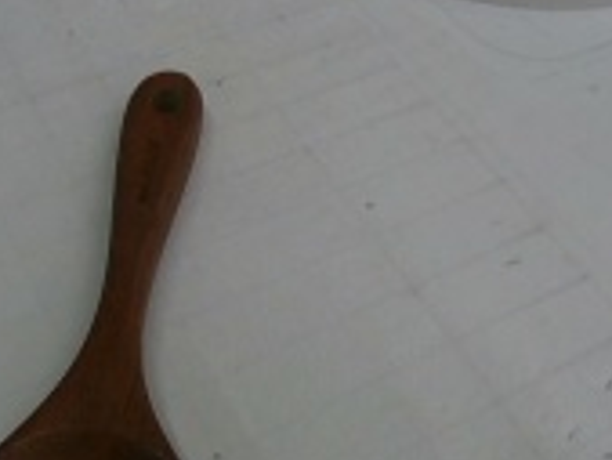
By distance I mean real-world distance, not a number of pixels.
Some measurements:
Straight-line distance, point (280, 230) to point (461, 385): 6.6 cm.
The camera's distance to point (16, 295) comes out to 20.6 cm.
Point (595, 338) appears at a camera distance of 21.8 cm.
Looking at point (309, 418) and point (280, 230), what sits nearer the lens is point (309, 418).
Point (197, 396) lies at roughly 19.4 cm from the camera.
